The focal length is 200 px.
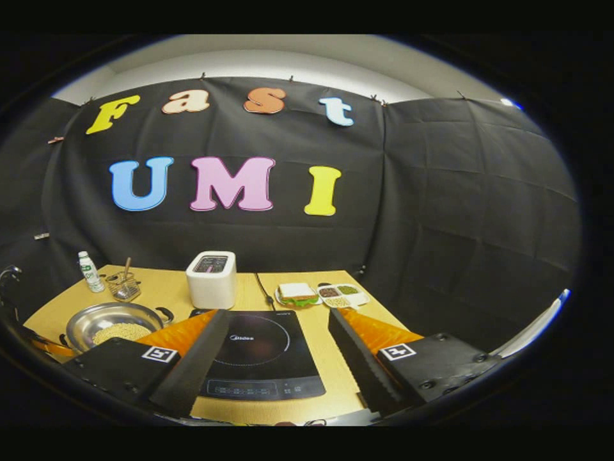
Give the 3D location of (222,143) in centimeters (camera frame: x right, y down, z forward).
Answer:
(-32.6, -42.0, 65.9)

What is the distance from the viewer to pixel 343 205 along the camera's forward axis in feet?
2.968

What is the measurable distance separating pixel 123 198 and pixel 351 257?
1.195 m

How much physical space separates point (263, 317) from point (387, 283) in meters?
0.702

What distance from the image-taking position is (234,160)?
27.44 inches

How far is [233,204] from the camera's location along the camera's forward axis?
74.4 centimetres

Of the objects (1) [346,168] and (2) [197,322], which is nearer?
(2) [197,322]

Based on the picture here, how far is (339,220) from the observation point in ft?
3.010

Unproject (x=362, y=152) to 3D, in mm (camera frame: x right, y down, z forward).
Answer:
(298, -446, 869)

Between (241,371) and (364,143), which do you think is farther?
(364,143)

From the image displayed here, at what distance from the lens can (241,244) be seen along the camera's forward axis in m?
0.799

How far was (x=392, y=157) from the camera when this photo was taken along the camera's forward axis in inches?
33.55

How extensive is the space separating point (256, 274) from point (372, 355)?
0.702m

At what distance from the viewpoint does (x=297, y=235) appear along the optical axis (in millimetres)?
870

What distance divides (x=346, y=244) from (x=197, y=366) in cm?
94.0

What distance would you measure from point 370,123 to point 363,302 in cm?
97.6

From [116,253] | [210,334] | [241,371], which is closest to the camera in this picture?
[210,334]

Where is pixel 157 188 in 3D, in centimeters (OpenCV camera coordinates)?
(-61.8, -22.3, 61.2)

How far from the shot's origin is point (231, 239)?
77.9cm

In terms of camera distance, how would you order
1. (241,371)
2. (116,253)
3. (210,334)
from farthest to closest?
1. (116,253)
2. (241,371)
3. (210,334)

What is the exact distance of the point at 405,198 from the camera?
2.673 feet

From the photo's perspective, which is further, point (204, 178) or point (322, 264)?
point (322, 264)

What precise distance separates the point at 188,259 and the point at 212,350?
2.635 ft
